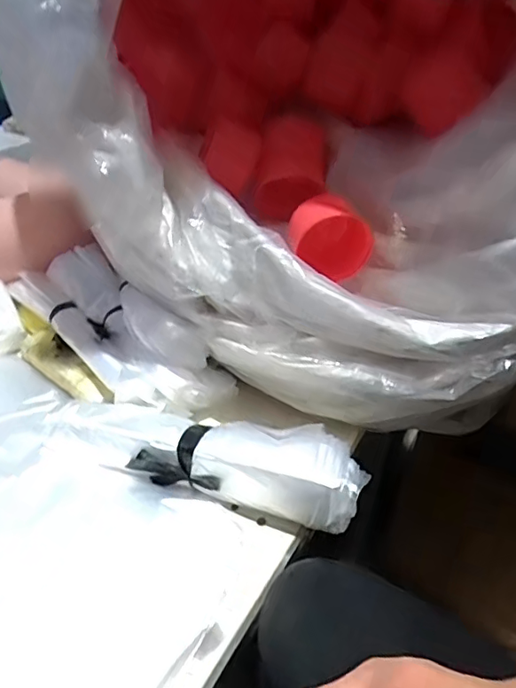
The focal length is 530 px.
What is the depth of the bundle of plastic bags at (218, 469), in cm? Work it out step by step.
Endpoints: (63, 408), (360, 493)
Real size ≈ 31.8 cm
Size in the image = sqrt((360 - 63)^2 + (493 - 408)^2) = 309 px
Distance from the camera = focal length * real size / size in the image = 530 * 31.8 / 309 = 54.5 cm
